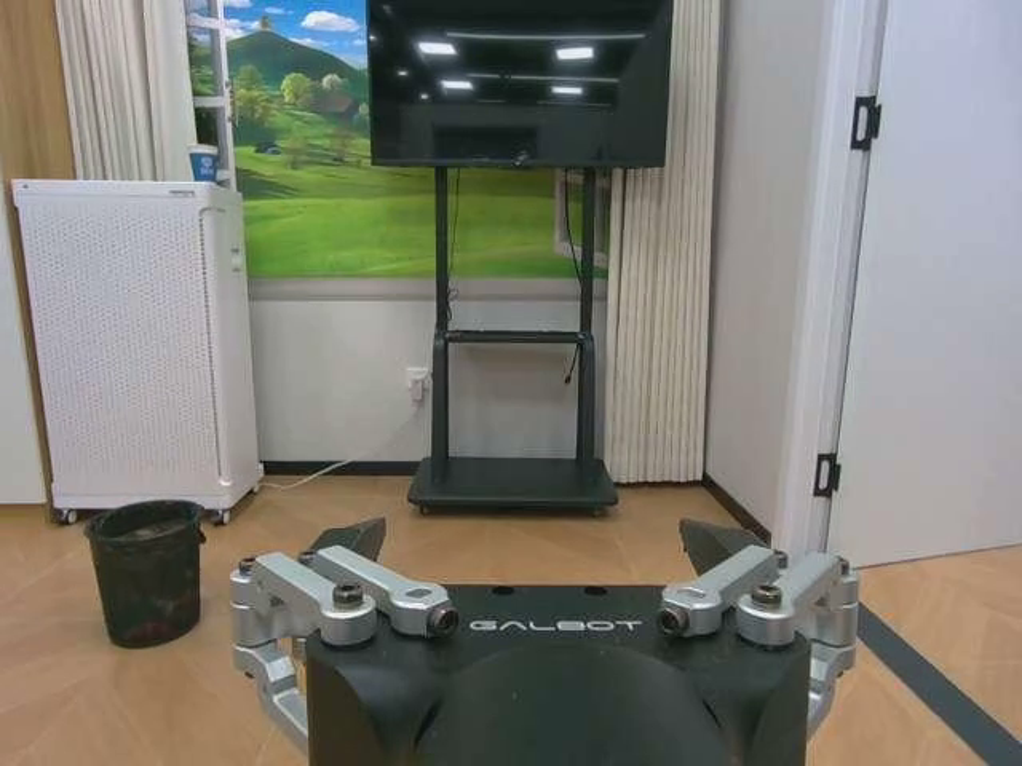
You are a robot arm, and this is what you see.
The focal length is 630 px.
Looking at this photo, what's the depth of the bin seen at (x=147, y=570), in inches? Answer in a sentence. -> The estimated depth of the bin seen at (x=147, y=570) from the camera is 51.3 in.
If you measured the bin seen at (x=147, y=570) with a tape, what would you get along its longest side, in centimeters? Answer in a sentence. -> Based on the photo, the length of the bin seen at (x=147, y=570) is estimated at 32.3 cm.
